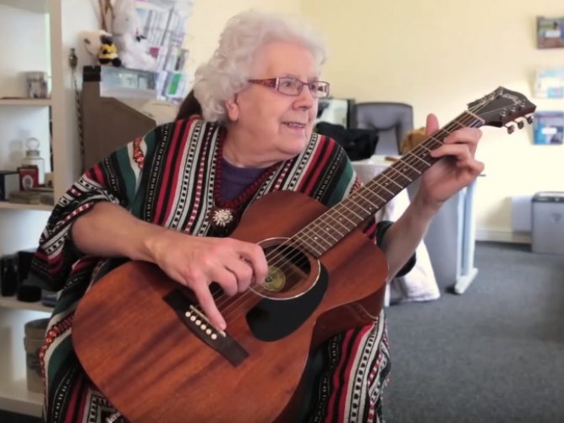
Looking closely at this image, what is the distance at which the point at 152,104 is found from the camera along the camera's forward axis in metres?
1.97

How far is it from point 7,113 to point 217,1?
6.24ft

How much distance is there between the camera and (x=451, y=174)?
1126mm

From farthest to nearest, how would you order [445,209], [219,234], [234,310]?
[445,209], [219,234], [234,310]

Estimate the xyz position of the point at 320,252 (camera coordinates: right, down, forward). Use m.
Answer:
(0.06, 0.07, 1.05)

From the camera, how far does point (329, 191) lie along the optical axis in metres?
1.27

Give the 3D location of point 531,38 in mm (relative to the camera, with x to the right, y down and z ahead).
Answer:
(1907, -1322, 4864)

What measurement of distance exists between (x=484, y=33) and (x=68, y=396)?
467 centimetres

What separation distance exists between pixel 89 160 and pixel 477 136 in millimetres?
1199

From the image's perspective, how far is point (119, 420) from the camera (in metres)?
0.96

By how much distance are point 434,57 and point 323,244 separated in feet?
14.4

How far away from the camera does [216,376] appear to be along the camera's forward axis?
86 centimetres

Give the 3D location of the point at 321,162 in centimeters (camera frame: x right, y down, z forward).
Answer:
(8, -10, 130)

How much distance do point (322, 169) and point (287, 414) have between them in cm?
56

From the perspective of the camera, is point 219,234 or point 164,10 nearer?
point 219,234

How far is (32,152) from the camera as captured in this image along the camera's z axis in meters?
2.09

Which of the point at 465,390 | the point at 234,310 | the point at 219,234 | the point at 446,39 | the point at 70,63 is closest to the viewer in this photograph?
the point at 234,310

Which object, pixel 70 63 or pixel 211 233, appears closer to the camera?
pixel 211 233

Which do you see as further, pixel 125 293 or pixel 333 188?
pixel 333 188

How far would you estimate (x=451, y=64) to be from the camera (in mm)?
5059

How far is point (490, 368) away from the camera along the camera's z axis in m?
2.48

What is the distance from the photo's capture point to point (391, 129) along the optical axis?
4.87 m

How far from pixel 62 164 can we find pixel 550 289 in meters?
2.89
